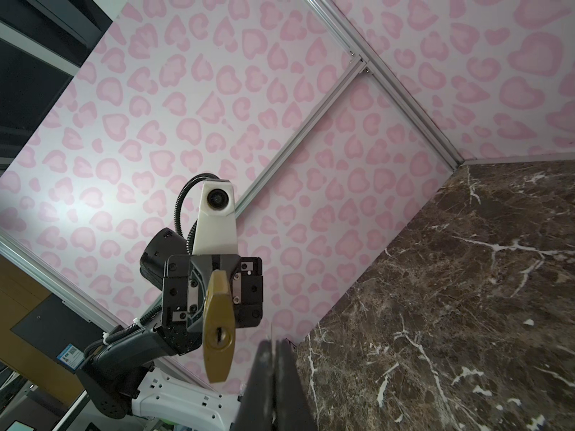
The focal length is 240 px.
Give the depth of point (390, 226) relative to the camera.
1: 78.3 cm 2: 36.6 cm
1

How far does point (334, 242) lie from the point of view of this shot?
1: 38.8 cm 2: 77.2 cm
2

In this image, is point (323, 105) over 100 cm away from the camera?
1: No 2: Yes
1

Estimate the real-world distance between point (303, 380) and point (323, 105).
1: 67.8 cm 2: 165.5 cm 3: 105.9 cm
1

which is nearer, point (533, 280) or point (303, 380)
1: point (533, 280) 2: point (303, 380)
1

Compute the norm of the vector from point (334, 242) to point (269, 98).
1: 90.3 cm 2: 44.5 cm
2

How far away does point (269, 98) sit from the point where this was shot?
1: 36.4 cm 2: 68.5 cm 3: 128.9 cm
2

